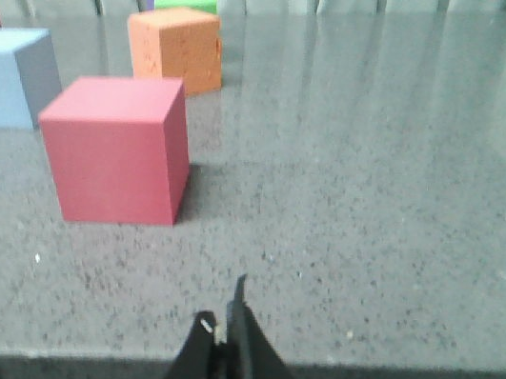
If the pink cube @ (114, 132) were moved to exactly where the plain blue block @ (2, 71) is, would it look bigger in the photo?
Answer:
no
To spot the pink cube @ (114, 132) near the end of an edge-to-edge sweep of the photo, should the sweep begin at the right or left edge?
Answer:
right
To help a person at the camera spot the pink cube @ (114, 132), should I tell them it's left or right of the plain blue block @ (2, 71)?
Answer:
right
